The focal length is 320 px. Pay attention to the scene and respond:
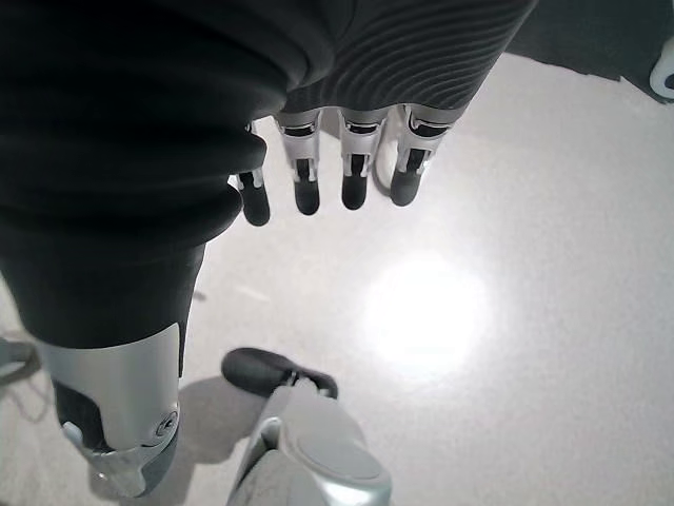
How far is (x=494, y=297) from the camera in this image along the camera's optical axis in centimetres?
55.2

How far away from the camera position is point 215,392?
20.06 inches

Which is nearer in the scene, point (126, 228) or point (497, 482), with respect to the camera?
point (126, 228)

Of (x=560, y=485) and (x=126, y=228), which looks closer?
(x=126, y=228)

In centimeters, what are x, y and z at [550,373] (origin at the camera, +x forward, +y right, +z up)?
(54.0, 36.0, -18.8)

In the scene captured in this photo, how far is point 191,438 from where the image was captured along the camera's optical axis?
1.639ft

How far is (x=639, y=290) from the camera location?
0.568m

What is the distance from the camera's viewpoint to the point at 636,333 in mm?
557

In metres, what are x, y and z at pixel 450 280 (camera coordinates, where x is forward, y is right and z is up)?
(0.552, 0.199, -0.036)

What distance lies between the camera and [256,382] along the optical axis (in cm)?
49.2

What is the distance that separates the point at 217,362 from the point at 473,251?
46.3cm

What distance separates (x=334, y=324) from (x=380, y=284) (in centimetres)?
10.2

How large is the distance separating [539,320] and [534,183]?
0.244 m

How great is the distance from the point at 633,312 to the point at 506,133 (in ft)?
1.259

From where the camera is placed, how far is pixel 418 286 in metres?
0.548

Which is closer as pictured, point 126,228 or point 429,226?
point 126,228

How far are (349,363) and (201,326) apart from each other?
0.798 feet

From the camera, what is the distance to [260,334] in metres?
0.523

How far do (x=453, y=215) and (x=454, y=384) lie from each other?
0.283 m

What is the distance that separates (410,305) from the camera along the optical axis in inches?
21.36

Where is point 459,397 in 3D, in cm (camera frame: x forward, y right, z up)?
(52.9, 20.6, -22.4)
